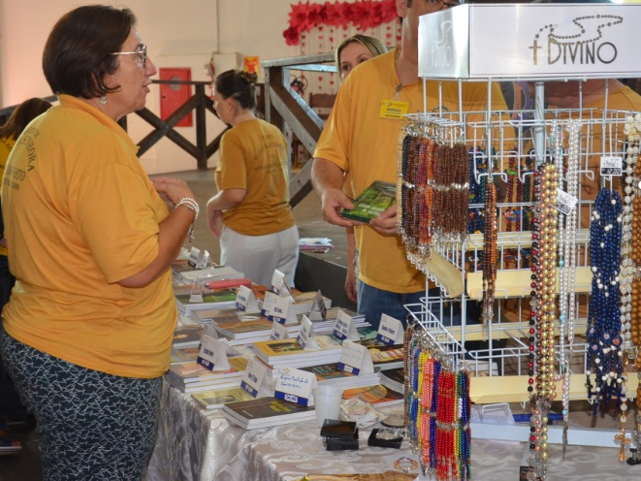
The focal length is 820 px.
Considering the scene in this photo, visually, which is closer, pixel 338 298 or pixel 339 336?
pixel 339 336

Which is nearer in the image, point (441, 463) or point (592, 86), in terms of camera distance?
point (441, 463)

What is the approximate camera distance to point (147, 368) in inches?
73.0

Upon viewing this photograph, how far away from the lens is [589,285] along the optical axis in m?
1.64

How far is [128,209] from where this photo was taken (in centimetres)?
170

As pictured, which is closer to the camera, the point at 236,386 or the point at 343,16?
the point at 236,386

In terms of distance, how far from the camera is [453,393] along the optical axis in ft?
5.13

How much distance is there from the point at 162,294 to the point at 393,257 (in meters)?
1.00

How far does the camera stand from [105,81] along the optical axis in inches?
71.6

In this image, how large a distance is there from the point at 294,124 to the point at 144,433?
446 cm

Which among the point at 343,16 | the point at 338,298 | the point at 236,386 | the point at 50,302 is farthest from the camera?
the point at 343,16

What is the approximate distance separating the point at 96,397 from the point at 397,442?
652 mm

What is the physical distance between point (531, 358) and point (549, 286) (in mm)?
174

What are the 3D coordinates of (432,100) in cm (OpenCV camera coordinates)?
(36, -45, 261)

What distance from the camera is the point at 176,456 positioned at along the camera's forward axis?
7.26ft

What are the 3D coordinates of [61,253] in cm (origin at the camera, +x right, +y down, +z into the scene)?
(-54, 3, 176)

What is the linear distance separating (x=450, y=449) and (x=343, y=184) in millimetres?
1563

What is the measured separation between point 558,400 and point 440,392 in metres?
0.33

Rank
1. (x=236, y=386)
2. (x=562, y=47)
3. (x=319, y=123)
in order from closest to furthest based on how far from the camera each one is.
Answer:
(x=562, y=47) < (x=236, y=386) < (x=319, y=123)

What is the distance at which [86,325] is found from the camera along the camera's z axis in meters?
1.78

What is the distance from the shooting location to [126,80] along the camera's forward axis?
72.9 inches

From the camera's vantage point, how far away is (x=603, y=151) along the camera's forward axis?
159 cm

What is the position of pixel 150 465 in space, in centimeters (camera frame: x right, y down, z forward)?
(-49, 66, 245)
